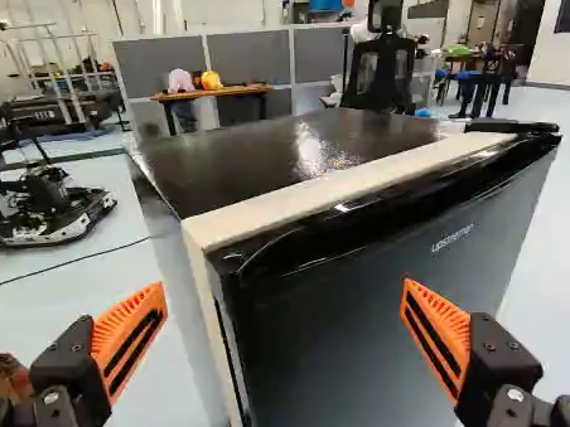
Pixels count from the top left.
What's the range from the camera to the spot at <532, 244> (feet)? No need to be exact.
5

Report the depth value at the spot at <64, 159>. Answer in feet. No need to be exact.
12

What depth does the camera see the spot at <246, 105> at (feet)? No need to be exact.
10

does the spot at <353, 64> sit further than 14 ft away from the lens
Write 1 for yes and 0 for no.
0

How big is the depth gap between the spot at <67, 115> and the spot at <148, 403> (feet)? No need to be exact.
12

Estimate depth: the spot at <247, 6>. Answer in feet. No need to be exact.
21

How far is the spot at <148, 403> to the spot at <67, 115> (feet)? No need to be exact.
16

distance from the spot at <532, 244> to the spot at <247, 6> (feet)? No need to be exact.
23

